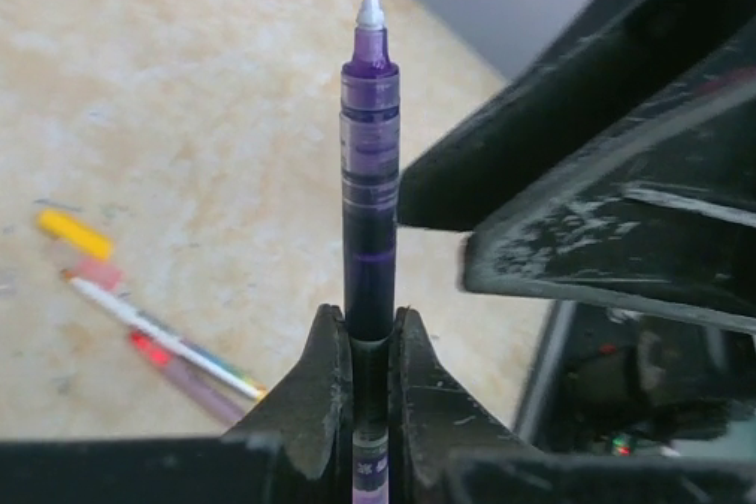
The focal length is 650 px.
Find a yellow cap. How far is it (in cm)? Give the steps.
Pixel: (59, 225)
Edges: (39, 214), (111, 251)
Span in pixels = √((111 - 39)² + (251 - 214)²) = 81 px
True span ≈ 4.2 cm
Distance from the camera = focal length × true span / span in pixels = 650 × 4.2 / 81 = 33.7 cm
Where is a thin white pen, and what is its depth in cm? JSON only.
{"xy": [124, 311], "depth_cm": 35.3}
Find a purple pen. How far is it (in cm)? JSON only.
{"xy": [371, 72], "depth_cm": 9.8}
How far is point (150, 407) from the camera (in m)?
0.349
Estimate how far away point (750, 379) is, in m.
0.387
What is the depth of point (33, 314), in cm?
33.6
